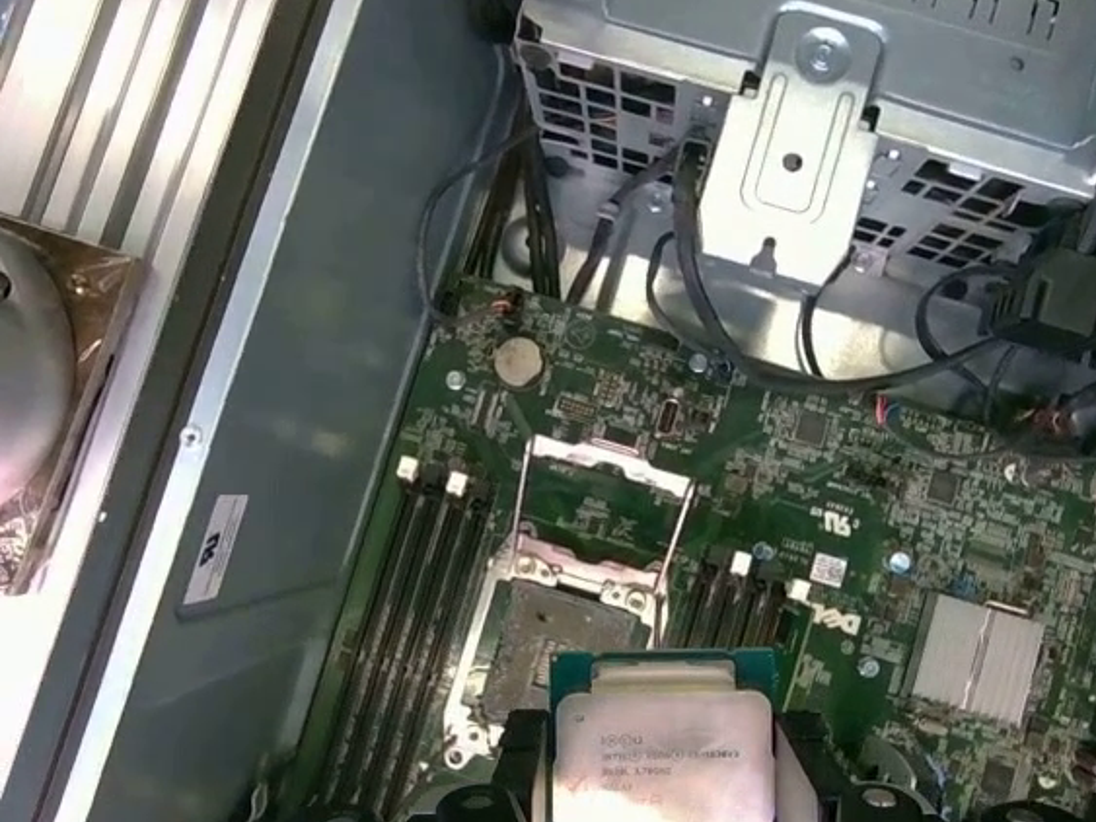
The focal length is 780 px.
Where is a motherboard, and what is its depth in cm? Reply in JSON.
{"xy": [594, 491], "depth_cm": 31.6}
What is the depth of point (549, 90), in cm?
27.9
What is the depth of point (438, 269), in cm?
31.4
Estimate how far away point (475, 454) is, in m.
0.318
